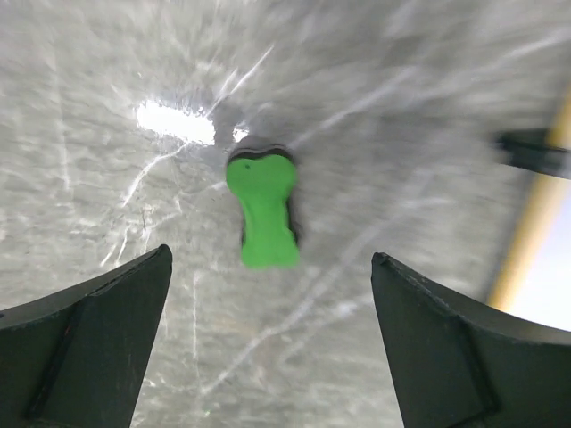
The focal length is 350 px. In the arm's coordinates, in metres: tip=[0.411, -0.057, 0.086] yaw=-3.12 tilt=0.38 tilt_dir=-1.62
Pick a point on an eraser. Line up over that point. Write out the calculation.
Eraser: pixel (261, 210)
Spot straight below the gripper: (272, 205)
Offset right in the image ≈ -0.005 m
Offset up in the image ≈ -0.004 m
Image right, in the arm's axes = (cos(yaw), sin(yaw)) = (cos(-3.12), sin(-3.12)) = (-1.000, -0.022)
Image up, in the arm's axes = (-sin(yaw), cos(yaw)) = (0.022, -1.000)
Move = offset right × image right + offset up × image up = -0.005 × (-1.000, -0.022) + (-0.004) × (0.022, -1.000) = (0.005, 0.004) m
Target = tip + move = (0.411, -0.057) + (0.005, 0.004) = (0.416, -0.053) m
Distance to move = √(0.005² + 0.004²) = 0.006 m
Lined up already (within 0.02 m)? 0.006 < 0.02, so yes
